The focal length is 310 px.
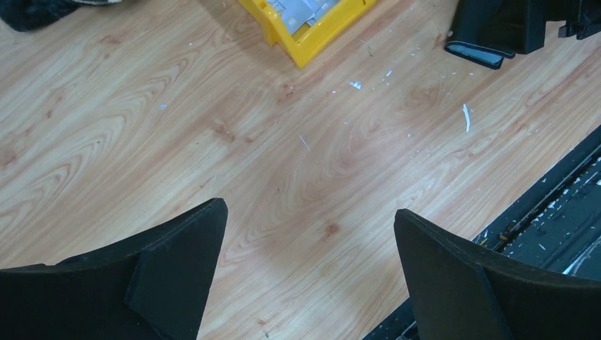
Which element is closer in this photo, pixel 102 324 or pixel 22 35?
pixel 102 324

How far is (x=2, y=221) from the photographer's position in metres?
0.349

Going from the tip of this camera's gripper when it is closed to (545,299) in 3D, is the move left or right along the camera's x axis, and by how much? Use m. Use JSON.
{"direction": "right", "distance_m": 0.043}

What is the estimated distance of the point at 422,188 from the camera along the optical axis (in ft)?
1.163

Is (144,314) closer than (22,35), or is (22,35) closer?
(144,314)

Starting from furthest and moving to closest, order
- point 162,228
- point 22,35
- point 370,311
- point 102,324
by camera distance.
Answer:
1. point 22,35
2. point 370,311
3. point 162,228
4. point 102,324

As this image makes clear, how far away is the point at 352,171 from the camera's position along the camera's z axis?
1.168 ft

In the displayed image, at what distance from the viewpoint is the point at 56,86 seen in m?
0.362

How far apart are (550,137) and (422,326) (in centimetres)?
36.6

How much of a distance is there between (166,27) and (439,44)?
1.093ft

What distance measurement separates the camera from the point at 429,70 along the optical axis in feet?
1.203

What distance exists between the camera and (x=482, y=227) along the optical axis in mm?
351

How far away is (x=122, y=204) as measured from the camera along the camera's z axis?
1.154ft

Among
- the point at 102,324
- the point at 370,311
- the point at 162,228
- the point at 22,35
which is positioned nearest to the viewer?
the point at 102,324

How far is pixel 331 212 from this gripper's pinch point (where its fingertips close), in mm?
207

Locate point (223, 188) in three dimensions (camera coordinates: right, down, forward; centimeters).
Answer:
(-9.5, 1.7, 35.4)

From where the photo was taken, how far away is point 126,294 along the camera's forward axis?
0.075m

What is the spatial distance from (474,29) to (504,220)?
222 millimetres

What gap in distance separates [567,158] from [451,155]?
14.2 centimetres

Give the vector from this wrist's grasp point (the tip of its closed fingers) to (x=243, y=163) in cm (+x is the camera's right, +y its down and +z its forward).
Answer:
(-7.2, -3.0, 20.7)

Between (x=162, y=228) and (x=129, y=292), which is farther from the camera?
(x=162, y=228)

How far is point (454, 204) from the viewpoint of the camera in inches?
13.91

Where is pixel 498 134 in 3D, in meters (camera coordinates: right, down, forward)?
(0.229, -0.045, 0.360)

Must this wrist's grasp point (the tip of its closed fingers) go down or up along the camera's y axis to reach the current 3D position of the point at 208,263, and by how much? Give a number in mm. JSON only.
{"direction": "down", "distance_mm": 21}

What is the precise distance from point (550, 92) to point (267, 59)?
344mm

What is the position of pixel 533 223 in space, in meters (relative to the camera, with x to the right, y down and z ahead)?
(0.265, 0.059, 0.352)

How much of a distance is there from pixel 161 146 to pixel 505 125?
0.408m
